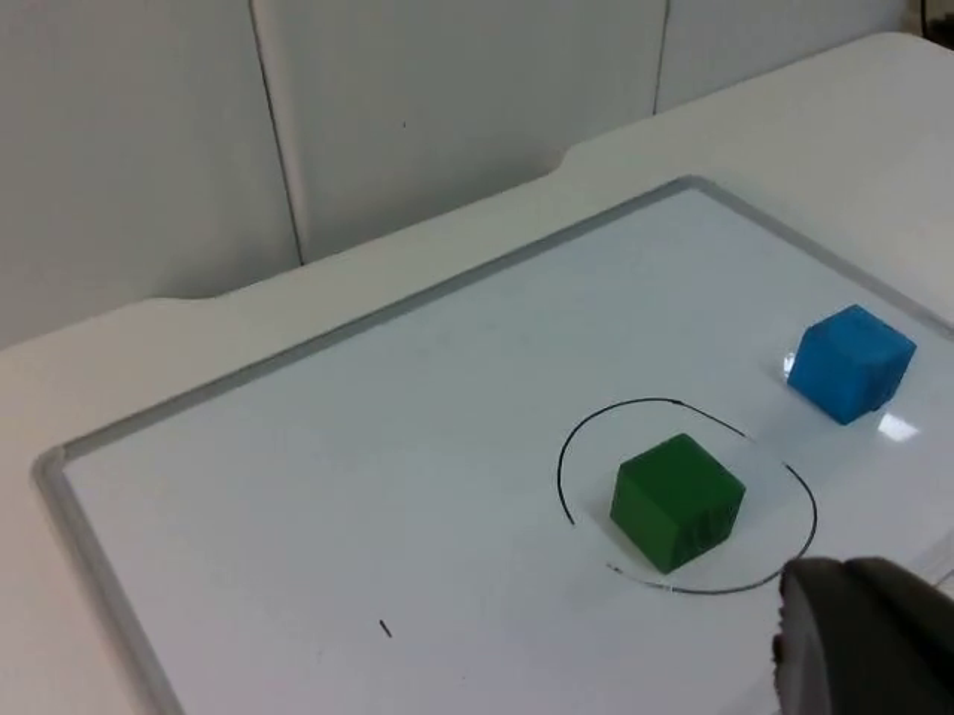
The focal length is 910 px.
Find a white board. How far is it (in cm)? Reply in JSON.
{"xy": [336, 532], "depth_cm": 53.7}
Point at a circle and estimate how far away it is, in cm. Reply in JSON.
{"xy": [777, 525], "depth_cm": 53.9}
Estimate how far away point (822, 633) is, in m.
0.098
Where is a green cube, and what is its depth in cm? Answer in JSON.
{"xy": [677, 499], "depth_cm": 49.1}
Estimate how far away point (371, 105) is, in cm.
73.2
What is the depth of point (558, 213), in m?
0.797
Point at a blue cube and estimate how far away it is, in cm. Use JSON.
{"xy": [853, 358], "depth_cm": 57.1}
